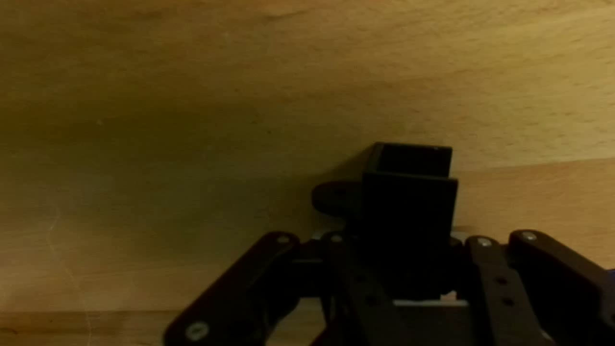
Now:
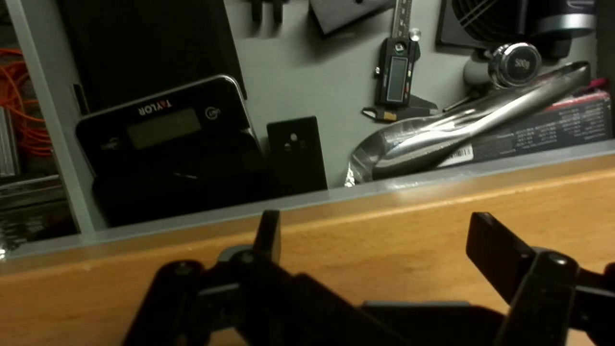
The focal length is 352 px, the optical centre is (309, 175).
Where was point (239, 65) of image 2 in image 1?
out of view
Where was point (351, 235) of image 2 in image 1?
out of view
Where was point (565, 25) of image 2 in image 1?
out of view
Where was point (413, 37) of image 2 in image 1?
out of view
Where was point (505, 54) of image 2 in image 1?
out of view
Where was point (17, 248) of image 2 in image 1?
out of view
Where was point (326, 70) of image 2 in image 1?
out of view
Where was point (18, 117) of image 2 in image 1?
out of view
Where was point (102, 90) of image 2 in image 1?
out of view
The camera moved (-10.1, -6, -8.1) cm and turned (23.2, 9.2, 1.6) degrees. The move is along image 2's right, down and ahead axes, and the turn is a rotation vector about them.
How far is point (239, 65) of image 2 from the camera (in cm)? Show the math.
In image 1: out of view, so can't triangulate
Depth by eye ≈ 32.5 cm
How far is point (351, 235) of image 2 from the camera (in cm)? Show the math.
In image 1: out of view, so can't triangulate
Depth by eye ≈ 21.7 cm
